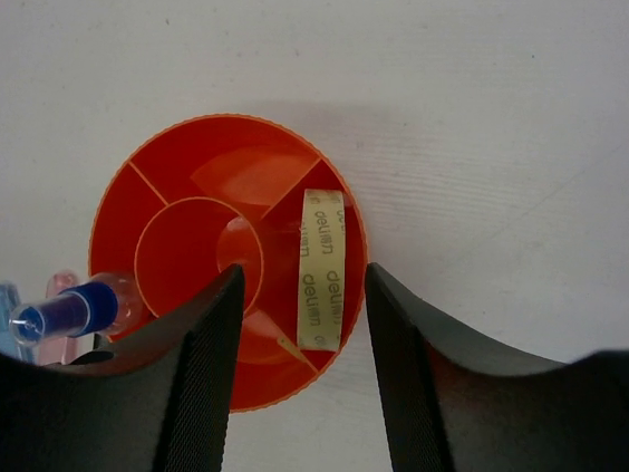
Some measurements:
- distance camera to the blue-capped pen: 17.6 centimeters
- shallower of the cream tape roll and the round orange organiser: the cream tape roll
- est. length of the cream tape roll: 7.2 centimeters
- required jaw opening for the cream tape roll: 1.8 centimeters
